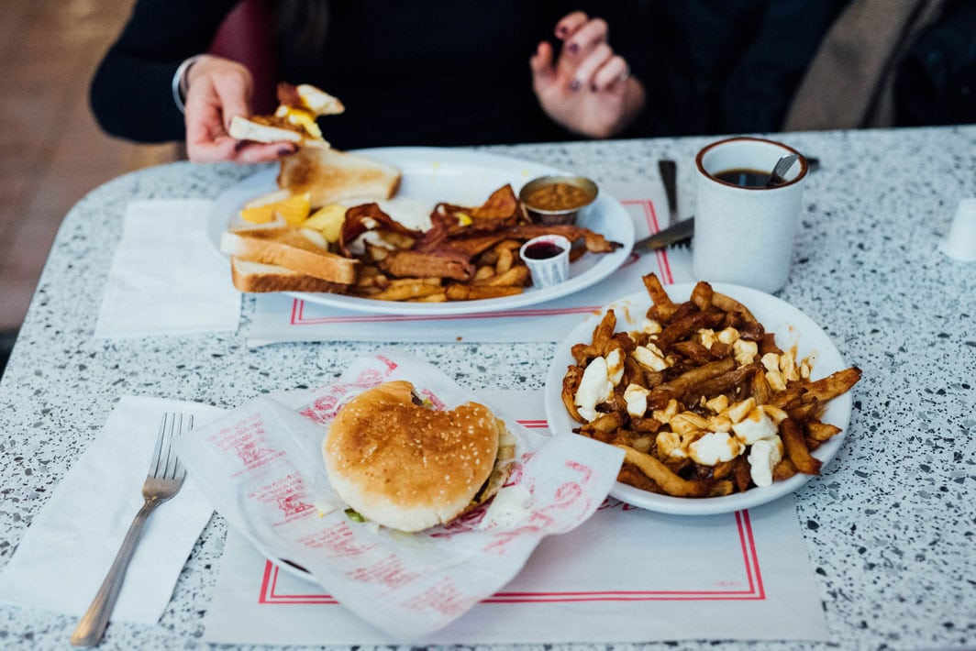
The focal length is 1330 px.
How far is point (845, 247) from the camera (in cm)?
104.1
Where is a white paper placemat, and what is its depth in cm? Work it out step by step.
Position in the image: (575, 580)
Opposite edges: (209, 610), (809, 571)
Size in pixels = sqrt((809 - 209)^2 + (610 - 571)^2) = 601 px
Real size: about 34.2 cm
Distance from the camera = focal length * real size / size in pixels = 1330 * 34.2 / 601 = 75.7 cm
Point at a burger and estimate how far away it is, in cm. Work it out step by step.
Position in the image: (414, 457)
Opposite edges: (322, 451), (507, 463)
Size in pixels = sqrt((507 - 322)^2 + (463 - 451)^2) = 185 px
Real size: about 10.9 cm
Distance from the camera = focal length * real size / size in pixels = 1330 * 10.9 / 185 = 78.4 cm
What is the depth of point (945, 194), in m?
1.097
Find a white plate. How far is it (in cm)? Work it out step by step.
Position in the image: (461, 192)
Opposite edges: (216, 203), (631, 232)
Size in pixels = sqrt((631 - 216)^2 + (232 - 203)^2) = 416 px
Real size: about 35.7 cm
Distance from the camera = focal length * real size / size in pixels = 1330 * 35.7 / 416 = 114.1 cm
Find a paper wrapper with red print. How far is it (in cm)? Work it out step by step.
Position in the image: (376, 557)
Opposite edges: (188, 468), (575, 526)
Size in pixels = sqrt((575 - 188)^2 + (526 - 468)^2) = 391 px
Real size: about 22.6 cm
Distance from the camera = focal length * real size / size in pixels = 1330 * 22.6 / 391 = 76.9 cm
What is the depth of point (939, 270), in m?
1.004
